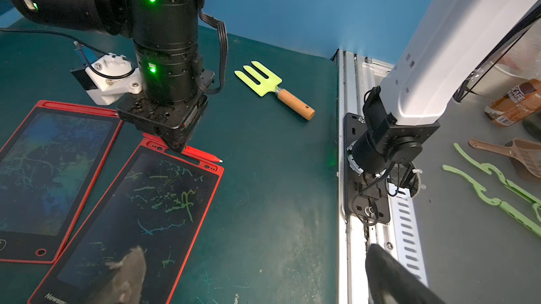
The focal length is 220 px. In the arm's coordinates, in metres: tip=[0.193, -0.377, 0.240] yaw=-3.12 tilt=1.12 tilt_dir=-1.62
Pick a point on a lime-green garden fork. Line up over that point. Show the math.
Lime-green garden fork: pixel (268, 84)
Where the gripper would land: (230, 283)
Gap right in the picture ~ 0.058 m
Gap up in the picture ~ 0.320 m
Picture right, in the arm's axes = (cos(yaw), sin(yaw)) = (cos(-3.12), sin(-3.12)) = (-1.000, -0.022)
Picture up, in the arm's axes = (-sin(yaw), cos(yaw)) = (0.022, -1.000)
Move = gap right * picture right + gap up * picture up = 0.058 * (-1.000, -0.022) + 0.320 * (0.022, -1.000) = (-0.051, -0.321) m
Target = tip + move = (0.193, -0.377) + (-0.051, -0.321) = (0.142, -0.698) m
Distance to move = sqrt((-0.051)**2 + (-0.321)**2) = 0.325 m
Lined up before moving (within 0.02 m)? 0.325 >= 0.02, so no
